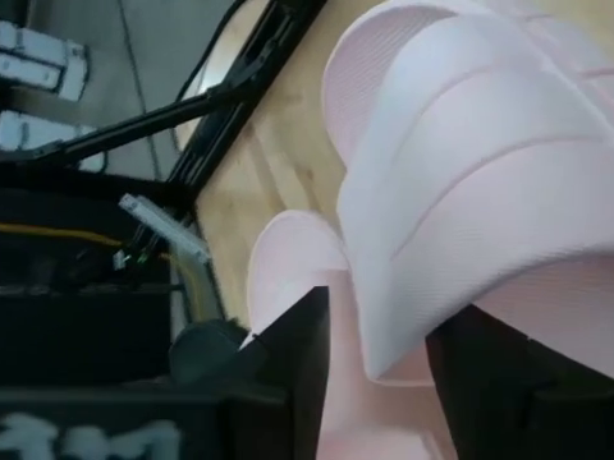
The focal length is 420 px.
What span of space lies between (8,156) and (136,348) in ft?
7.253

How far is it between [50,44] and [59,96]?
1.900 feet

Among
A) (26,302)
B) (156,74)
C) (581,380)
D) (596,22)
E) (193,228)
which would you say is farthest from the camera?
(156,74)

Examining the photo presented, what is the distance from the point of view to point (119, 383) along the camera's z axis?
233.8cm

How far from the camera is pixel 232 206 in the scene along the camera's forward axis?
0.627 meters

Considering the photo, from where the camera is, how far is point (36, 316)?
2283 mm

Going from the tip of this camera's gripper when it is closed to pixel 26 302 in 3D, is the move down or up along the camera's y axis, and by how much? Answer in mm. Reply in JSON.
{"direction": "down", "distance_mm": 366}

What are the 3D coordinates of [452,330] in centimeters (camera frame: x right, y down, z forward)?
(3.0, 2.0, 8.2)

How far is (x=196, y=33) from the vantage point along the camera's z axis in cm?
278.9

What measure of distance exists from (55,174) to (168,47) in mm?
2955

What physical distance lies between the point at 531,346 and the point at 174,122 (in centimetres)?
56.7

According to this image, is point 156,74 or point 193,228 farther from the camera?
point 156,74

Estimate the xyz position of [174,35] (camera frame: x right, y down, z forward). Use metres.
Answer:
(-0.953, -1.414, 3.064)

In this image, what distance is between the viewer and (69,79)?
4840 mm

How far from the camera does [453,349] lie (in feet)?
0.266

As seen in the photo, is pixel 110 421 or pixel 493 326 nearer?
pixel 110 421

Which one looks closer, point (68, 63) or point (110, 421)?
point (110, 421)

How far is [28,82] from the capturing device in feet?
14.897

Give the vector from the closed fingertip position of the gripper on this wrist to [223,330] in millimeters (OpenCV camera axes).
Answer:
(-75, 49, 179)

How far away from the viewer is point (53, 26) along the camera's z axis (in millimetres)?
5316

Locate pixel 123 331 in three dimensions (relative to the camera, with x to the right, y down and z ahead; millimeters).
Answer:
(-1077, 600, 2505)

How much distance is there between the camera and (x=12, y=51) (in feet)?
14.924

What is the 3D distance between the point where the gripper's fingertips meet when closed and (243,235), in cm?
50.1

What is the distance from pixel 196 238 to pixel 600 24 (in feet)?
1.907

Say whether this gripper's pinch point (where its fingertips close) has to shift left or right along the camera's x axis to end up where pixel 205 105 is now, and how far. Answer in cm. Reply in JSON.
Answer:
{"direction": "left", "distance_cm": 15.2}

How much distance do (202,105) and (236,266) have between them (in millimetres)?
226

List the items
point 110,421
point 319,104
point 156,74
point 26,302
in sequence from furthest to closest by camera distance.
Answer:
point 156,74 → point 26,302 → point 319,104 → point 110,421
